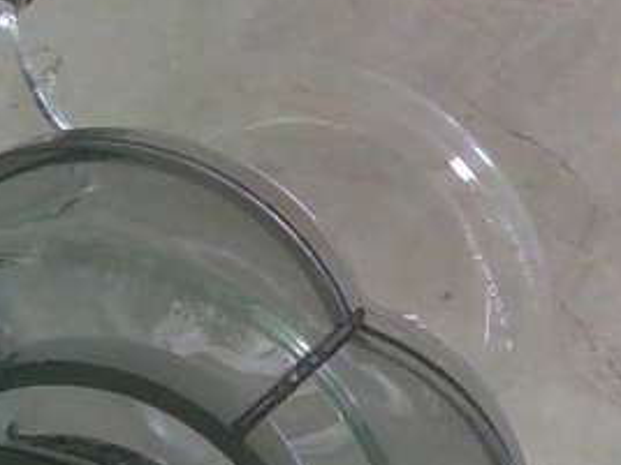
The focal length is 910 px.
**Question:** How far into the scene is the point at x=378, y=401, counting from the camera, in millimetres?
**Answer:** 96 mm

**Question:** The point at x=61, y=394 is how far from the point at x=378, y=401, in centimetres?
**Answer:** 3.3 cm

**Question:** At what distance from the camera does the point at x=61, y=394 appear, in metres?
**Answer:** 0.100 m

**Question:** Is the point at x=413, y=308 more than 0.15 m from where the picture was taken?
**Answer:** yes

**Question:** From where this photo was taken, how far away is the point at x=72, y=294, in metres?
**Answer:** 0.098 m

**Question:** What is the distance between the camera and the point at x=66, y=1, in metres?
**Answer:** 0.212 m

